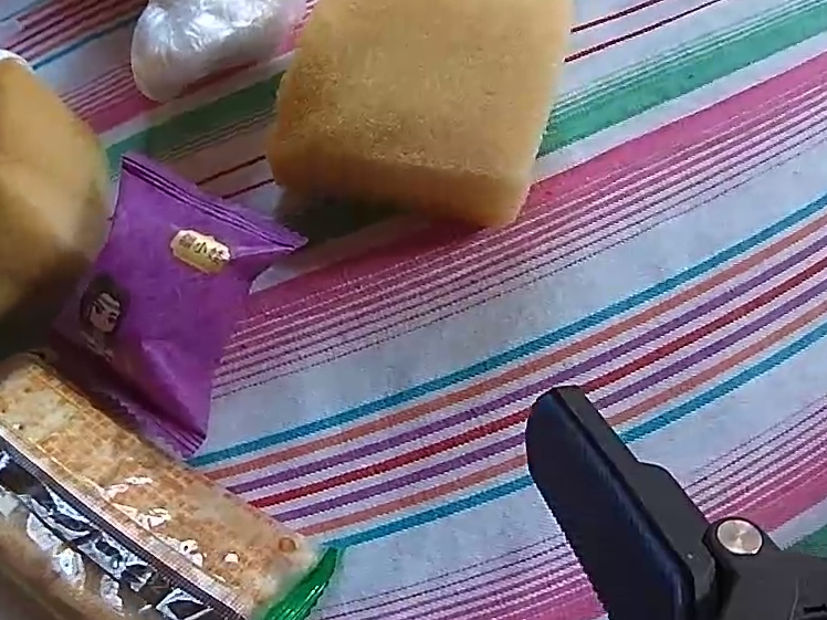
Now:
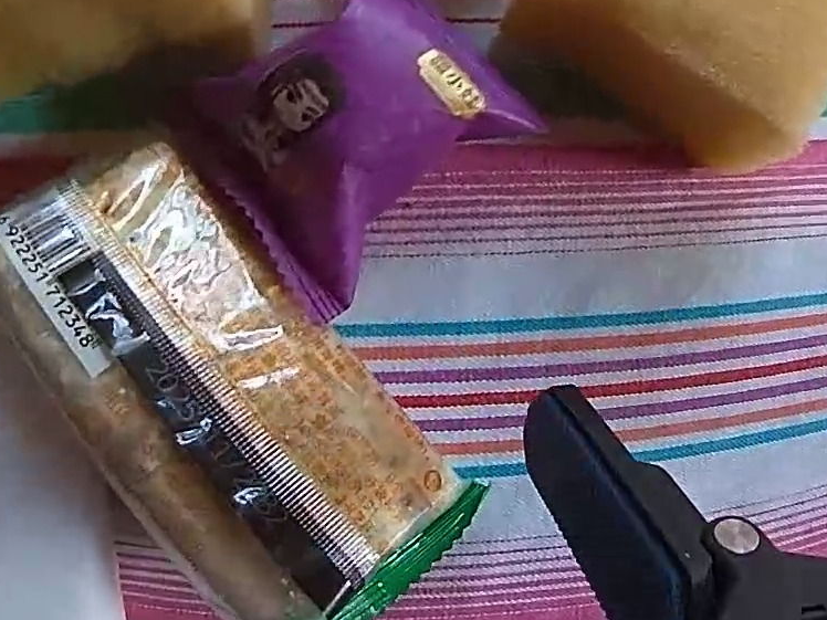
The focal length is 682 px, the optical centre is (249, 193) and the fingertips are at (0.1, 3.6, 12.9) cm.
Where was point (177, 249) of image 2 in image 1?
[63, 434]
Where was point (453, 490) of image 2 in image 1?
[313, 554]
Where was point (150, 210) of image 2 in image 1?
[36, 410]
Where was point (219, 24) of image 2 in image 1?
[57, 261]
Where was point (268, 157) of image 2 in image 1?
[104, 352]
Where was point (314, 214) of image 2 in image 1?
[148, 383]
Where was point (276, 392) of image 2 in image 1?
[156, 516]
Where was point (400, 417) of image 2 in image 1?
[251, 508]
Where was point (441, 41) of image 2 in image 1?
[203, 219]
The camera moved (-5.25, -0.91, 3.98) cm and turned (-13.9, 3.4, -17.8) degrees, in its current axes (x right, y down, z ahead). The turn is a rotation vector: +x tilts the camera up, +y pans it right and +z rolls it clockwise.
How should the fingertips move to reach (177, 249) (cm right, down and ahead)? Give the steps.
Same point in image 1: (63, 434)
Lens distortion: too large to triangulate
Depth by eye ≈ 12.3 cm
Right of the camera = (x - centre x) × depth / focal length = (177 - 249) × 12.3 / 682 = -1.3 cm
Down from the camera = (y - centre y) × depth / focal length = (249 - 193) × 12.3 / 682 = 1.0 cm
Offset = (right, down, depth) - fingertips = (-1.3, 1.0, 12.3) - (0.1, 3.6, 12.9) = (-1.4, -2.6, -0.6) cm
Is that point where the fingertips would close? no
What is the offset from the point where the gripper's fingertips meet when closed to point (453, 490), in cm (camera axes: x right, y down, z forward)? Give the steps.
Same point in image 1: (313, 554)
Lens distortion: too large to triangulate
Depth by eye ≈ 11.6 cm
Right of the camera ≈ 3.9 cm
Down from the camera ≈ 5.6 cm
Offset = (right, down, depth) - fingertips = (3.9, 5.6, 11.6) - (0.1, 3.6, 12.9) = (3.8, 2.0, -1.3) cm
Is that point where the fingertips would close? maybe
